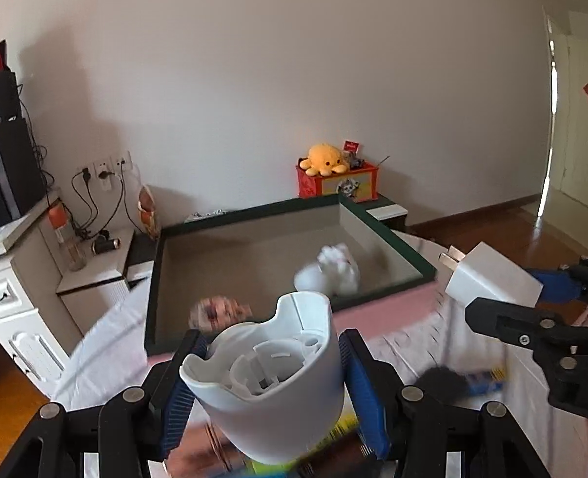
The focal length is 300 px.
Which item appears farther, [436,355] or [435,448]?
[436,355]

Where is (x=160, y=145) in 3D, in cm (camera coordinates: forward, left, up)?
(113.6, 55.4, 40.4)

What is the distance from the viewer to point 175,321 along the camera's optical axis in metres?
0.292

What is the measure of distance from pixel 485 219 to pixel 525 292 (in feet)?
7.903

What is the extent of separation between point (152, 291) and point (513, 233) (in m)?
2.424

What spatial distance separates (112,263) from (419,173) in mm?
1671

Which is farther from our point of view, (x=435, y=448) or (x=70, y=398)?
(x=70, y=398)

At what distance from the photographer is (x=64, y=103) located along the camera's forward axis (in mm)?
886

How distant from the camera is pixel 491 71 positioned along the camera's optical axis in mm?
1563

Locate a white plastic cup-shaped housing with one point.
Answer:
(272, 386)

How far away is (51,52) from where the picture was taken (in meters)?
0.759

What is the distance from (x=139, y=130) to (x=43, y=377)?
1102 millimetres

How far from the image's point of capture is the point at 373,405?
0.075 m

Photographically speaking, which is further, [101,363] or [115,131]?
[115,131]

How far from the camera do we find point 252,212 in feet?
1.424

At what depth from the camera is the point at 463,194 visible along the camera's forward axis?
6.254ft

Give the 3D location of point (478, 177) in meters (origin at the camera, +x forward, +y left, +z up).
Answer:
(1.901, -1.380, 0.472)

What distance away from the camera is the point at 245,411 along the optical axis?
0.078 m
